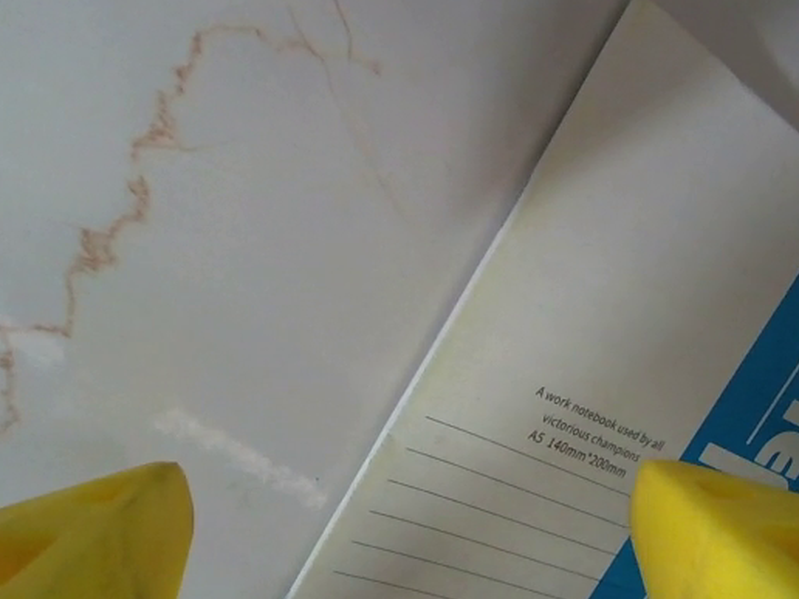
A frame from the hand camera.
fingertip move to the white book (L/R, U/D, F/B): right 6.4 cm, up 0.1 cm, forward 5.8 cm
